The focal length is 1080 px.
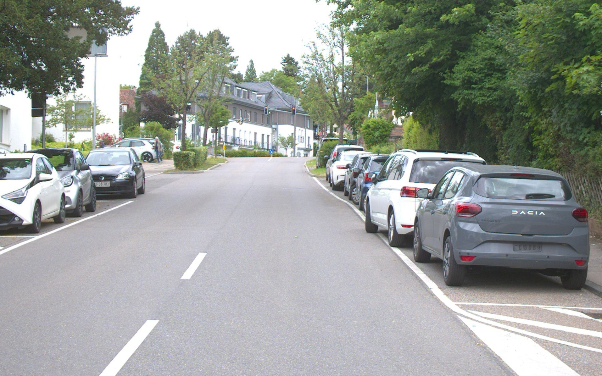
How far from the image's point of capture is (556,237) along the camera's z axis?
42.4 feet

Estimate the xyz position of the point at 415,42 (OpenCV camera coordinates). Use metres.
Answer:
(3.27, -4.09, 30.62)

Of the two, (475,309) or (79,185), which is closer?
(475,309)

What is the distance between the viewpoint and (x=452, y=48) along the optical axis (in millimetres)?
29521

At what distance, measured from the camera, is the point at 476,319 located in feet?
36.4

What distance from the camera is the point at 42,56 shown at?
25744 millimetres

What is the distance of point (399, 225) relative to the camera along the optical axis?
18.3 meters

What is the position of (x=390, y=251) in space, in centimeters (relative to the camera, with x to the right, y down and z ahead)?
(146, 102, 1749)

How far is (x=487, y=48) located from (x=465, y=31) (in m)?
2.42

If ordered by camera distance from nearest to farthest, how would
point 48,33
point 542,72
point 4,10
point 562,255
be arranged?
point 562,255
point 542,72
point 4,10
point 48,33

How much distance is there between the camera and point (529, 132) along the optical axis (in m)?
25.5

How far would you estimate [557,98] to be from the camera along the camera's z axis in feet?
74.6

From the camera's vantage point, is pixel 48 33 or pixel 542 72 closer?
pixel 542 72

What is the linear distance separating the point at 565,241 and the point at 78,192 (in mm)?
13411

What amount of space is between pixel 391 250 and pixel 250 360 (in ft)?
30.9

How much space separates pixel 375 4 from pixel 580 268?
55.5ft

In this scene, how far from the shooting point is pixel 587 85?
19923 millimetres

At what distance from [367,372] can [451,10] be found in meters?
22.0

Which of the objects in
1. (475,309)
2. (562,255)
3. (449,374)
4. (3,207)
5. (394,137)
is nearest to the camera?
(449,374)

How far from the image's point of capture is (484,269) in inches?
536

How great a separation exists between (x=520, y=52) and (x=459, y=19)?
5355 millimetres

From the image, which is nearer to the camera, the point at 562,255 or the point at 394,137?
the point at 562,255

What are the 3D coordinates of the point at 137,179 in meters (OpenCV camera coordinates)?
(-4.65, -0.24, 30.68)
